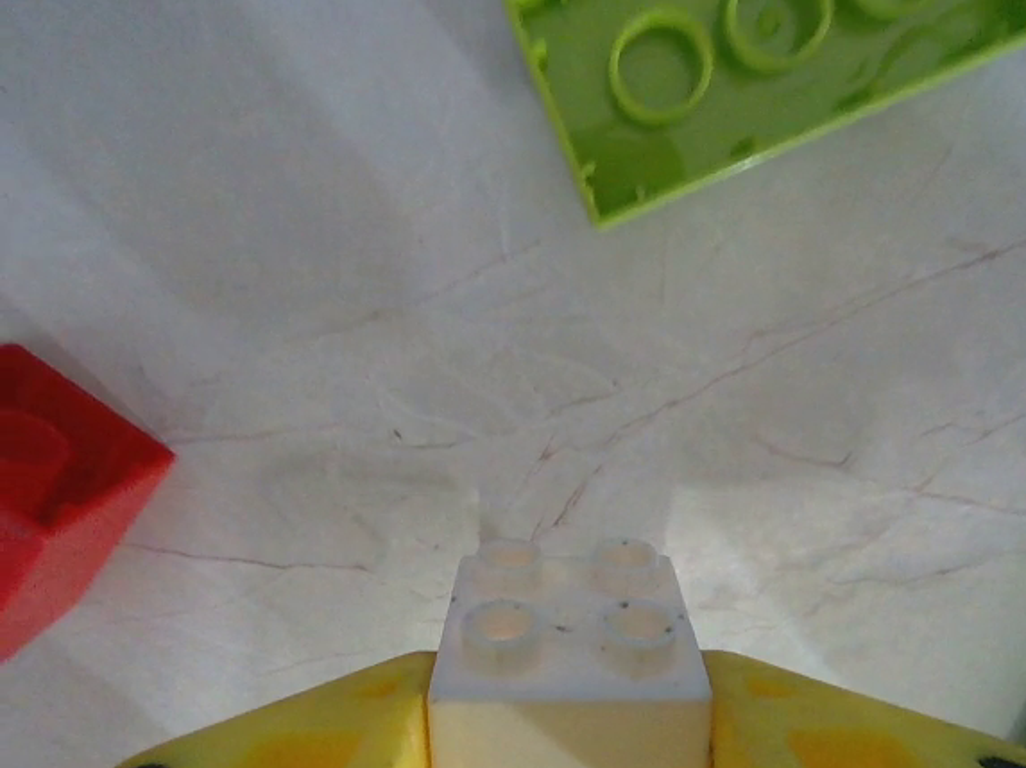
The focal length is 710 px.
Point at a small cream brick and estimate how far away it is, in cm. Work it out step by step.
Pixel: (572, 708)
Edges: (432, 683), (708, 683)
Apparent size = 708 − 432 = 276 px
Real size ≈ 3.1 cm
Depth = focal length × real size ÷ apparent size = 710 × 3.1 ÷ 276 = 8.0 cm
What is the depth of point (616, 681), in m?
0.080
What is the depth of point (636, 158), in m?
0.094
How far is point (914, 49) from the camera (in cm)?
9.0
